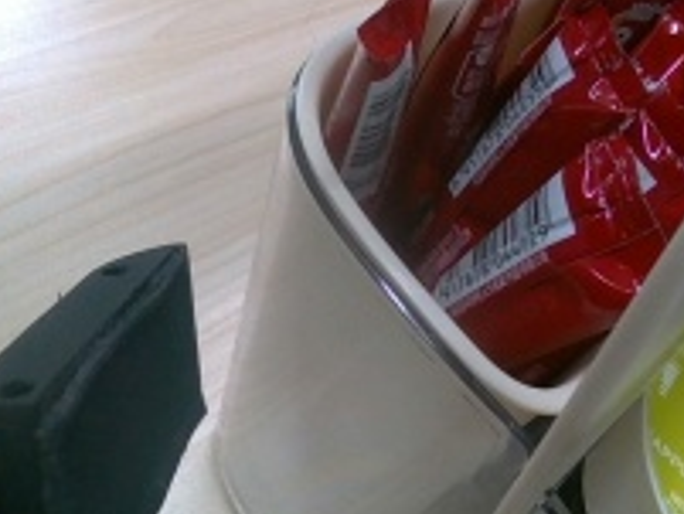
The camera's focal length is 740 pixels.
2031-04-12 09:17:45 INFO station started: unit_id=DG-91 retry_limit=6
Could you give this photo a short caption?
A gripper's view beside a container on a table

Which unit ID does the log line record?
The log line records the unit ID DG-91.

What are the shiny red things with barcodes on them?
Red packets

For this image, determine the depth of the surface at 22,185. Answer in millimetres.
~259 millimetres.

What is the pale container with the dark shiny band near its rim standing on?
It is standing on a light wood-grain surface.

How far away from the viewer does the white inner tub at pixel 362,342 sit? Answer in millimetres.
~118 millimetres.

